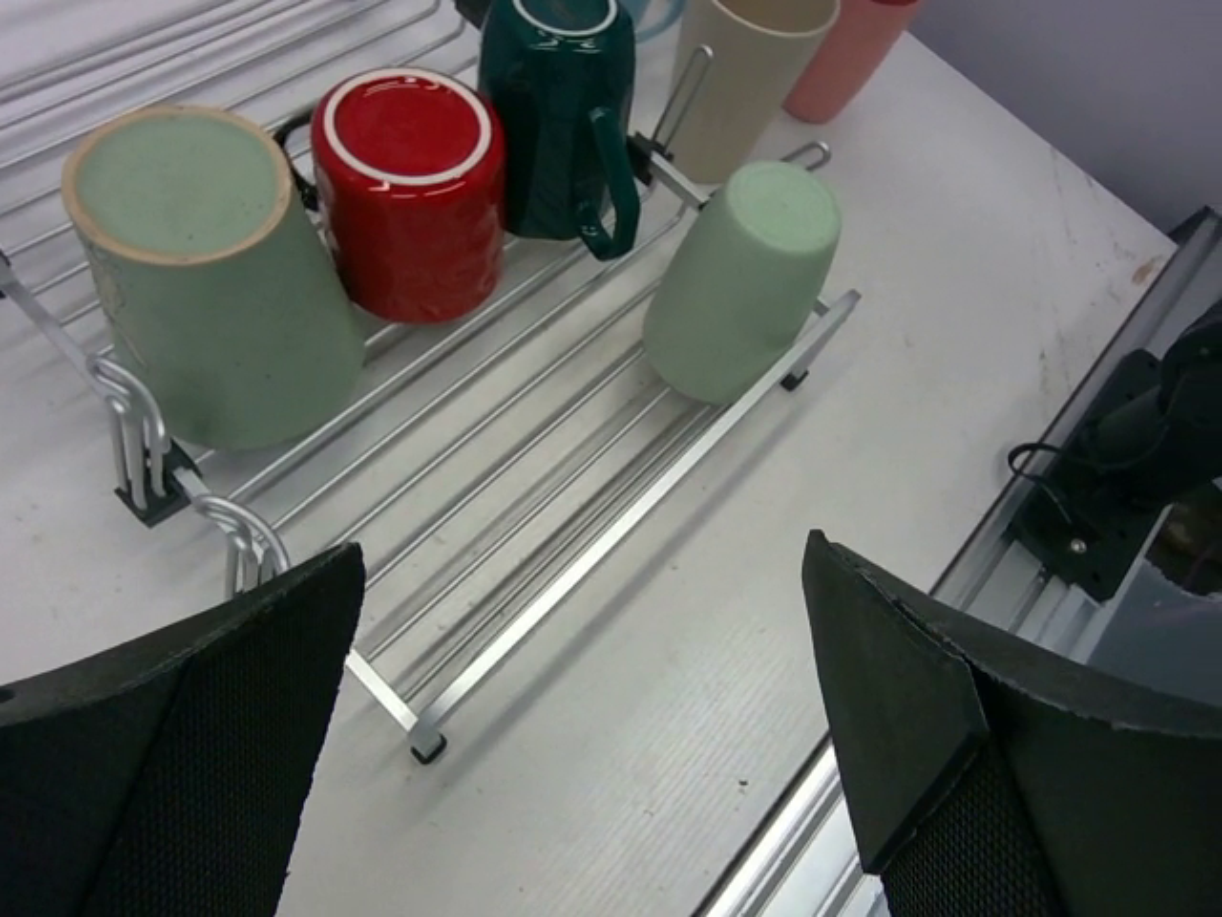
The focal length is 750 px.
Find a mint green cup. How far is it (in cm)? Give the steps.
Location: (222, 297)
Endpoints: (139, 111), (280, 440)
Span in the image = sqrt((280 - 139)**2 + (440 - 111)**2) = 358 px
True span ~ 13.4 cm
Distance = focal length * true span / span in the image = 750 * 13.4 / 358 = 28.1 cm
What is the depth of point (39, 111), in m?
0.43
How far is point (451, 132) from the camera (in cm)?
32.0
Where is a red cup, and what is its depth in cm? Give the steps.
Location: (409, 148)
Endpoints: (407, 69), (407, 321)
Span in the image = 321 - 69 = 252 px
True span ~ 11.2 cm
Distance = focal length * true span / span in the image = 750 * 11.2 / 252 = 33.3 cm
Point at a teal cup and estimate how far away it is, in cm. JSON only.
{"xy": [558, 58], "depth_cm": 32.2}
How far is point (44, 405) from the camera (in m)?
0.37
